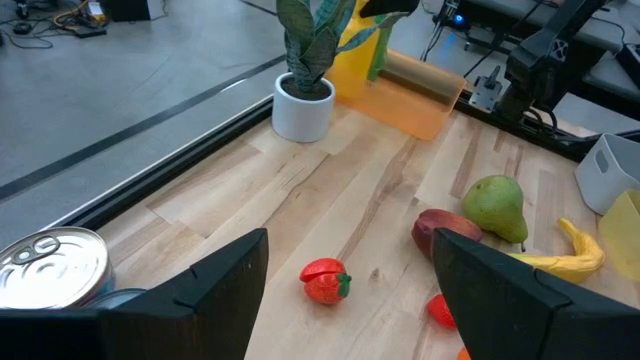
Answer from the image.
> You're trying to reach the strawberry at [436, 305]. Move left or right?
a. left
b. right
b
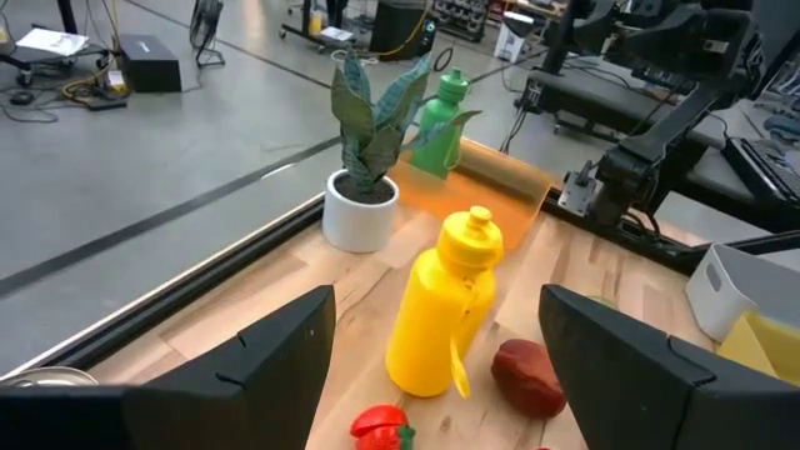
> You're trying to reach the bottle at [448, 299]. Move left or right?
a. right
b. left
a
